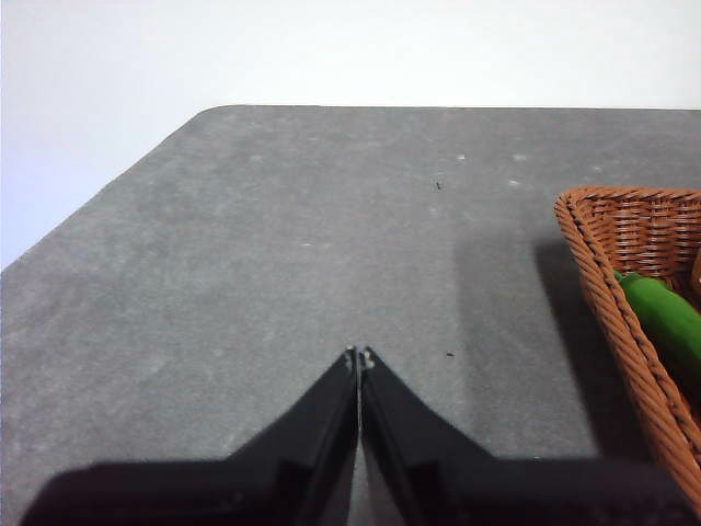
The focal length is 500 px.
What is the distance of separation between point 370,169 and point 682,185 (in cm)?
31.1

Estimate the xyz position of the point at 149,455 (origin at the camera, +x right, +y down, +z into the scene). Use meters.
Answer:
(-0.103, 0.094, 0.246)

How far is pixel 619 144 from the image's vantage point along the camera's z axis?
59.1 centimetres

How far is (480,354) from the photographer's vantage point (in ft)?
0.989

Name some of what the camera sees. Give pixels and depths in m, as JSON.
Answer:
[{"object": "green vegetable", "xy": [668, 318], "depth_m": 0.267}, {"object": "wicker basket", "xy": [619, 297], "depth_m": 0.242}]

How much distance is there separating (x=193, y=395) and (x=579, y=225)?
252 mm

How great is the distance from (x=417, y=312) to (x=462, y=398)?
7.6 centimetres

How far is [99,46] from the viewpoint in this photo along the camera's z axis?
711 mm

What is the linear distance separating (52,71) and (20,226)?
0.957 feet

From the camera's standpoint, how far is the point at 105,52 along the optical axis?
28.11 inches

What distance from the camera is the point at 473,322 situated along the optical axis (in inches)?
12.84

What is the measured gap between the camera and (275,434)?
0.284 ft

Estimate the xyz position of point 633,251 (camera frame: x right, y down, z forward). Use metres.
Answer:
(0.193, -0.009, 0.352)

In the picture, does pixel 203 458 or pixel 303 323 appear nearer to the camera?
pixel 203 458

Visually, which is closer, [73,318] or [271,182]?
[73,318]

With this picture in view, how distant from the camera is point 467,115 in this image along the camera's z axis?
2.277 feet

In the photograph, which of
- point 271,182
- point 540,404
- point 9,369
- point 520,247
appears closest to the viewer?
point 540,404

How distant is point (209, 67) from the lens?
0.716m
